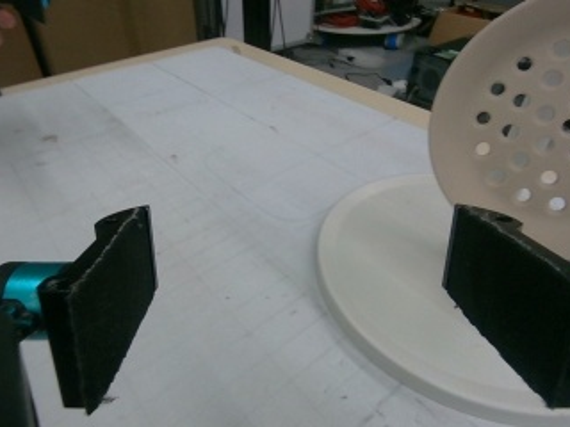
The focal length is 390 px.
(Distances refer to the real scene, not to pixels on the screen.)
For the log: distance between the spot at <464, 66> and the spot at <316, 25>? ~112.2in.
which is deeper the spot at <535, 367> or the spot at <464, 66> The spot at <464, 66>.
Estimate how far the spot at <301, 340> lies from the spot at <56, 171> in the physical scene. ~11.8in.
Determine whether the spot at <56, 171> is positioned at a distance of less than 10in from the camera. No.
As seen in the photo, which lies farther from the camera: the spot at <209, 271> or the spot at <316, 25>? The spot at <316, 25>.
